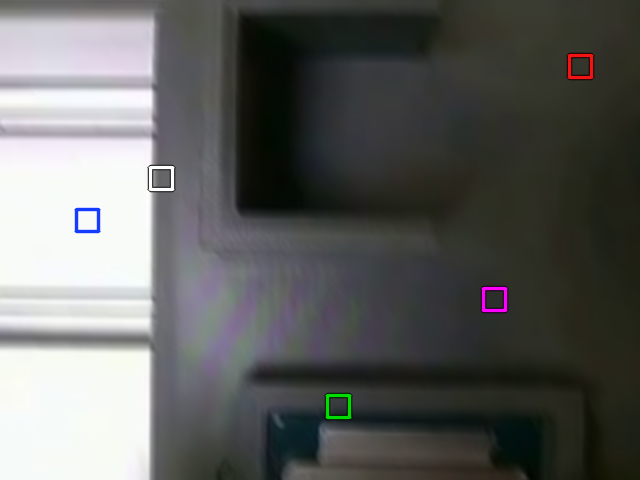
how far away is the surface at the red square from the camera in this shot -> Roughly 16.3 cm.
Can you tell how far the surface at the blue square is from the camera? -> Roughly 17.2 cm.
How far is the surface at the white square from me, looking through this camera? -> Roughly 16.6 cm.
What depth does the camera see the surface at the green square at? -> Roughly 15.9 cm.
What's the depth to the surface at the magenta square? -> Roughly 16.4 cm.
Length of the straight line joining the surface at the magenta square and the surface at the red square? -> Roughly 4.4 cm.
